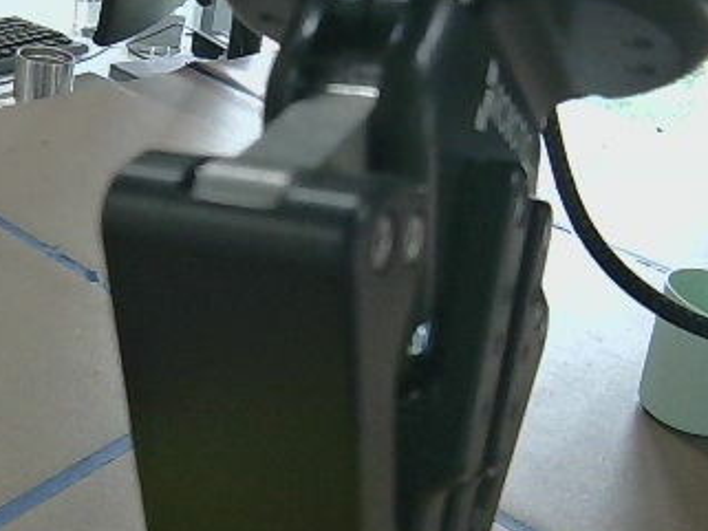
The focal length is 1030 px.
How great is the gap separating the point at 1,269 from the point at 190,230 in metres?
0.558

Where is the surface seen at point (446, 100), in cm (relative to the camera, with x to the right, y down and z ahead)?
(1.3, -2.4, 15.3)

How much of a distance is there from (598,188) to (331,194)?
3.054 feet

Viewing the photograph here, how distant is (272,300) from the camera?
0.126 m

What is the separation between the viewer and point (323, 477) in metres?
0.138

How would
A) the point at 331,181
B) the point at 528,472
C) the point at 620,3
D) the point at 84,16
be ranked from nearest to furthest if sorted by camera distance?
the point at 331,181 → the point at 620,3 → the point at 528,472 → the point at 84,16

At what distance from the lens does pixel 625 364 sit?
28.16 inches

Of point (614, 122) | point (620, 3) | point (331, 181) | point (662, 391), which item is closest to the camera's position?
point (331, 181)

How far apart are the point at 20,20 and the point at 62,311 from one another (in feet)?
2.974

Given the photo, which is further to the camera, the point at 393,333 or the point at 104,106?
the point at 104,106

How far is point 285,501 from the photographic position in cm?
14.2

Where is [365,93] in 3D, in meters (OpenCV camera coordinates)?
(0.001, -0.025, 0.148)

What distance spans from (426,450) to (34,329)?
473 millimetres

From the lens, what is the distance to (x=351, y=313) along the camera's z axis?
4.89 inches

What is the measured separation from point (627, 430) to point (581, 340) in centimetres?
10.3

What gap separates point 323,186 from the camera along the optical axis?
124mm

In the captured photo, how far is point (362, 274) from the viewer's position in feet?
0.402

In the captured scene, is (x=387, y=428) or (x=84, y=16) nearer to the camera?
(x=387, y=428)

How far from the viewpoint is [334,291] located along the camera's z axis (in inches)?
4.84

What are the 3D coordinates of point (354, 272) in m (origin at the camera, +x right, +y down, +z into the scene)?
(0.000, 0.001, 0.121)

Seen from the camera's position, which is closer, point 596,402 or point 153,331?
point 153,331

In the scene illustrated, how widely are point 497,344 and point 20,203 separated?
2.035ft

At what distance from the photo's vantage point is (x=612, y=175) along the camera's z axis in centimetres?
107.0
